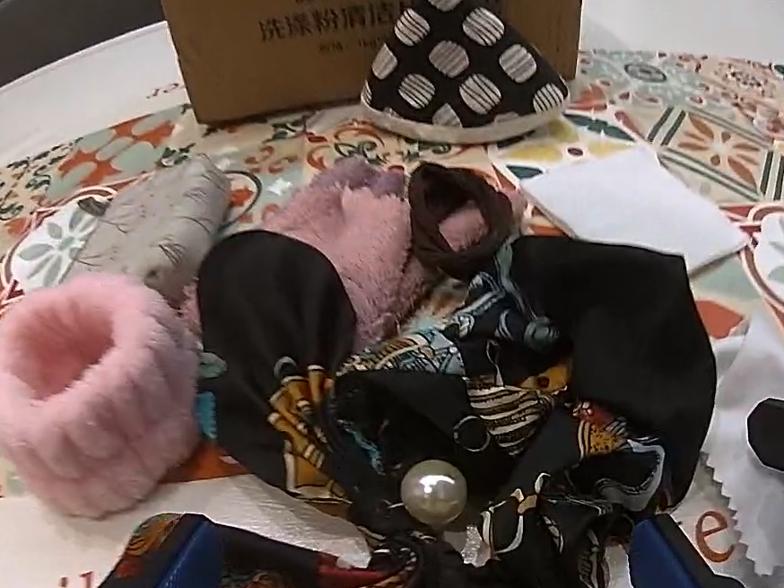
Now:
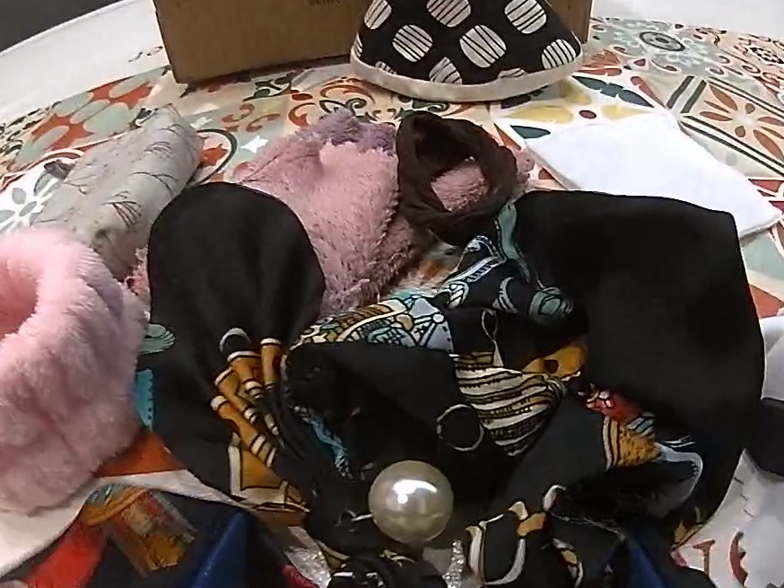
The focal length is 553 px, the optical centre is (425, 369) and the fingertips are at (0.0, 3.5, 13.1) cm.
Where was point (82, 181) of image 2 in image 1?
[120, 220]
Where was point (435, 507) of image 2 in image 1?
[453, 495]
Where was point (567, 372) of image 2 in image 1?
[556, 387]
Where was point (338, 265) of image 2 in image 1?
[365, 302]
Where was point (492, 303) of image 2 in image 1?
[493, 333]
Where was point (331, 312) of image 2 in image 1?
[364, 343]
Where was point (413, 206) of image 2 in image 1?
[425, 249]
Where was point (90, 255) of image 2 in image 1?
[155, 296]
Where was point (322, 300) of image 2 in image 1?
[355, 332]
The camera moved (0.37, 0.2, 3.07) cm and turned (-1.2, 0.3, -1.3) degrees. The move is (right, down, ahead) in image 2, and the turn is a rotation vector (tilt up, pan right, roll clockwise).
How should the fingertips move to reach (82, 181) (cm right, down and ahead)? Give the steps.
In image 1: (120, 220)
Lens distortion: too large to triangulate
Estimated depth ~ 20.1 cm
Right of the camera ~ -15.3 cm
Down from the camera ~ -8.3 cm
Offset = (right, down, depth) - fingertips = (-15.3, -8.3, 20.1) - (0.0, 3.5, 13.1) = (-15.3, -11.8, 7.0) cm
Would the fingertips close on that exact spot? no
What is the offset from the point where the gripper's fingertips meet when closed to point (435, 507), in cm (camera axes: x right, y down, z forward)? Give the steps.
In image 1: (453, 495)
Lens distortion: small
Corrected for the turn = (453, 495) rotated by (1.2, -0.3, 1.3) degrees = (447, 483)
Shift in y = 483 - 507 = -24 px
Pixels from centre = 483 - 369 = 114 px
Depth = (focal length * move down - pixels from centre * move ahead) / shift = (553 * 0.2 - 114 * 3.07) / (-24) = (110.6 - 349.98) / (-24) = -239.38 / (-24) = 10.0 cm
Right of the camera = (x - centre x) * depth / focal length = (435 - 425) * 10.0 / 553 = 0.2 cm
Down from the camera = (y - centre y) * depth / focal length = (507 - 369) * 10.0 / 553 = 2.5 cm
Offset = (right, down, depth) - fingertips = (0.2, 2.5, 10.0) - (0.0, 3.5, 13.1) = (0.2, -1.0, -3.1) cm
Would the fingertips close on that exact spot? maybe
